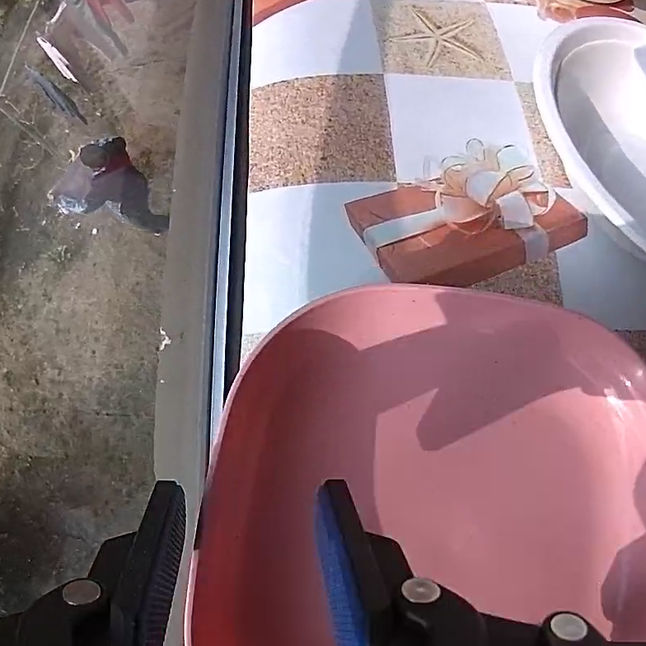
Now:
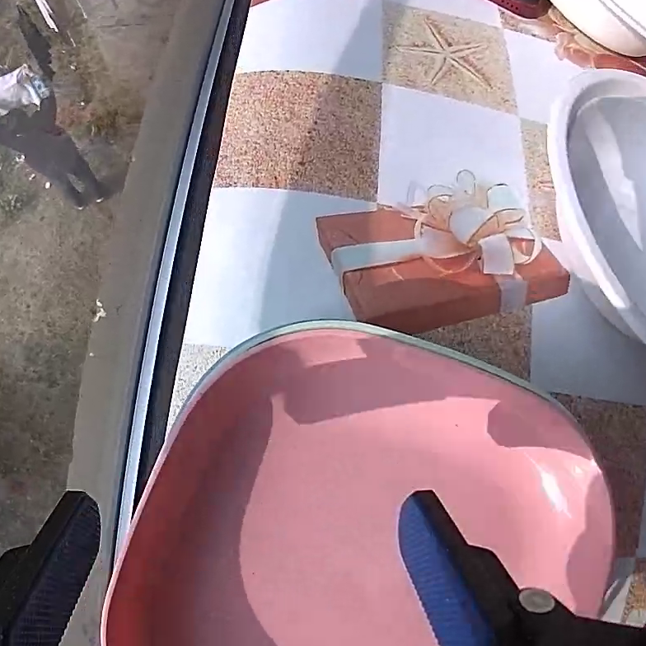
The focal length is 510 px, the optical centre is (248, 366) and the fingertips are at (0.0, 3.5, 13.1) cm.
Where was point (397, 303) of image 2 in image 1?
[430, 268]
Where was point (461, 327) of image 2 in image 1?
[492, 282]
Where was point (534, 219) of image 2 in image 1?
[544, 172]
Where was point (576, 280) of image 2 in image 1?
[592, 221]
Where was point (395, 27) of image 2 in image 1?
[386, 21]
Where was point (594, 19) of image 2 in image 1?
out of view
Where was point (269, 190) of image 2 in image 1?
[299, 187]
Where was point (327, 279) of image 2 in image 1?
[363, 257]
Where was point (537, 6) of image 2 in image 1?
out of view
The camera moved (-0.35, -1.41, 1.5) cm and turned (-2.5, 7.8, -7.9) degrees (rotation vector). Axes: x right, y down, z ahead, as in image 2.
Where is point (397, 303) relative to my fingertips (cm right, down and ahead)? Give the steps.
Match in image 1: (430, 268)
Lens distortion: small
With the camera's turn undone = (430, 268) rotated by (2.5, -7.8, 7.9) degrees = (369, 270)
Disparity in y = 270 - 303 = -33 px
Pixels from centre = 270 - 366 = -96 px
Depth = (focal length * move down - pixels from centre * move ahead) / disparity = (510 * (-1.41) - (-96) * 1.5) / (-33) = (-719.1 - (-144)) / (-33) = -575.1 / (-33) = 17.4 cm
Right of the camera ~ 5.3 cm
Down from the camera ~ -2.2 cm
From the fingertips = (right, down, depth) - fingertips = (5.3, -2.2, 17.4) - (0.0, 3.5, 13.1) = (5.3, -5.7, 4.3) cm
If I closed now, would that point be between the fingertips? no
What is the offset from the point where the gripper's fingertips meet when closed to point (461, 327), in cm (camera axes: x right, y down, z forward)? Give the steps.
Match in image 1: (492, 282)
Lens distortion: too large to triangulate
Depth ~ 16.3 cm
Right of the camera ~ 7.2 cm
Down from the camera ~ -1.3 cm
From the fingertips = (right, down, depth) - fingertips = (7.2, -1.3, 16.3) - (0.0, 3.5, 13.1) = (7.2, -4.8, 3.2) cm
If I closed now, would that point be between the fingertips? no
